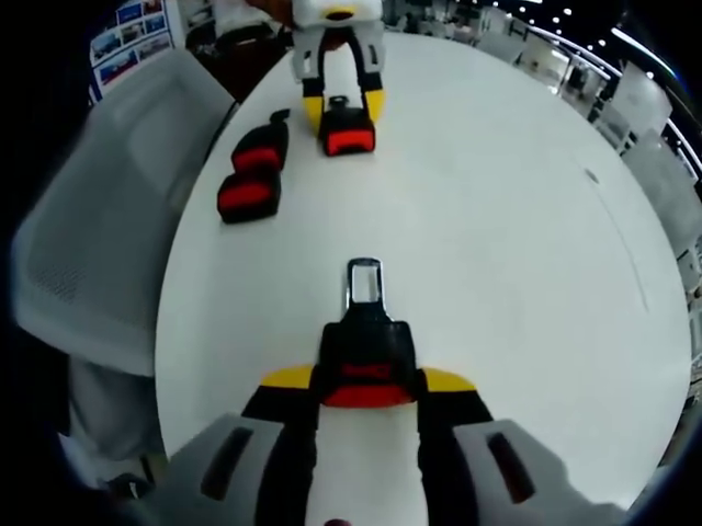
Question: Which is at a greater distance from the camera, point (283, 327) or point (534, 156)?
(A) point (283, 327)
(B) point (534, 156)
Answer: (B) point (534, 156)

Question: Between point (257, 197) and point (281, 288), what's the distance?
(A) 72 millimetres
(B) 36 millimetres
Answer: (A) 72 millimetres

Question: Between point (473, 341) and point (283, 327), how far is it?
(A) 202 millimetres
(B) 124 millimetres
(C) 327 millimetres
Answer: (B) 124 millimetres

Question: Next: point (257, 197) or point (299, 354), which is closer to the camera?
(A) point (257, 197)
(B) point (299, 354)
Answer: (B) point (299, 354)

